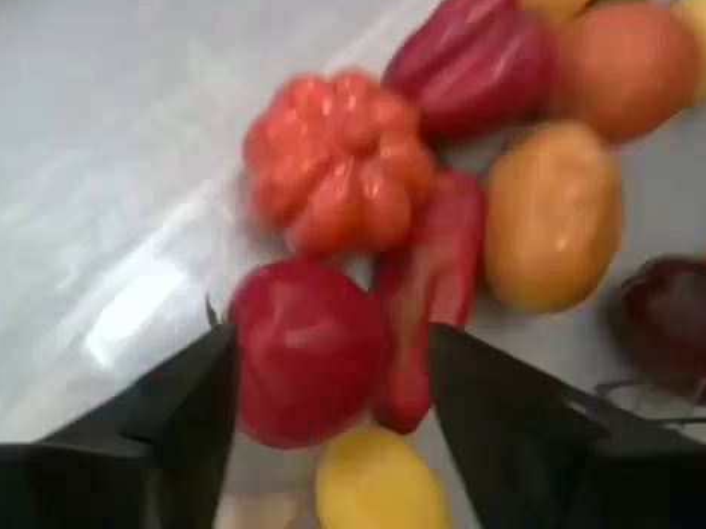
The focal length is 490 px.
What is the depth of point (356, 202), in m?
0.187
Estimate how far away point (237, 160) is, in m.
0.230
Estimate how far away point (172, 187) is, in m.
0.221
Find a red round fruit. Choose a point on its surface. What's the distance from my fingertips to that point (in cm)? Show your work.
Where the fingertips would meet: at (333, 348), depth ≈ 11.0 cm
Red round fruit: at (306, 348), depth ≈ 15.9 cm
Forward = object depth − fingertip depth = 15.9 − 11.0 = 4.9 cm
Right of the fingertips ≈ -0.4 cm
Down from the fingertips ≈ 0.9 cm
Distance = √(forward² + right² + down²) = √(4.9² + (-0.4)² + 0.9²) = 5.0 cm
